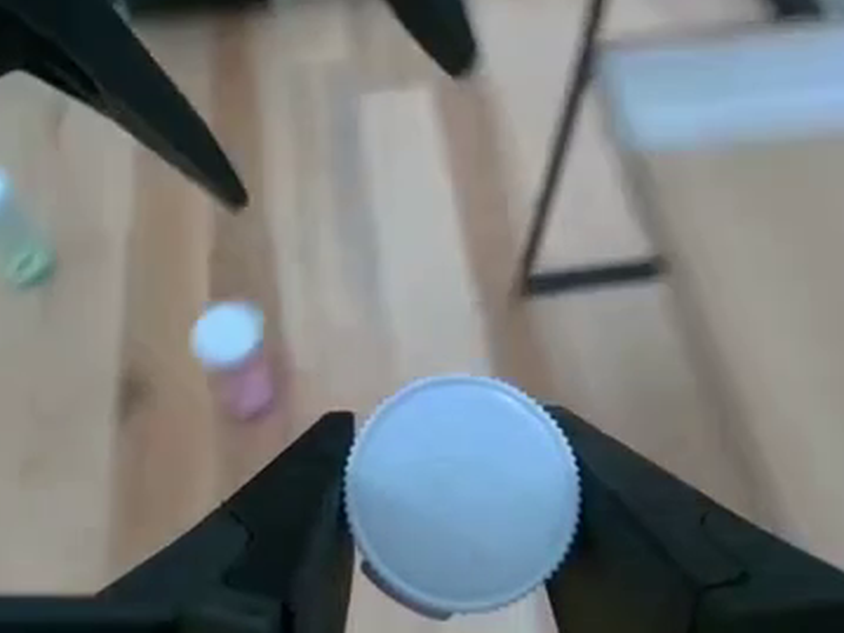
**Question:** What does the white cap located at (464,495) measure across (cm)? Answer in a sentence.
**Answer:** Measured across, the white cap located at (464,495) comes to 2.6 cm.

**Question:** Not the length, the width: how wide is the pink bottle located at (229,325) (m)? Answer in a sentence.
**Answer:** The breadth of the pink bottle located at (229,325) is about 0.025 m.

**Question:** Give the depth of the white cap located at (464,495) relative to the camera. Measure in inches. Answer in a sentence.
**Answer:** The white cap located at (464,495) appears at a camera distance of 3.3 in.

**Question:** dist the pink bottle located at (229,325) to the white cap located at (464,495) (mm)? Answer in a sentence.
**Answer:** The Euclidean distance from the pink bottle located at (229,325) to the white cap located at (464,495) measures 227 mm.

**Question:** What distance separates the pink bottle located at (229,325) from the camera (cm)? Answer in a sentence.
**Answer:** From the lens, the pink bottle located at (229,325) is about 29.9 cm away.

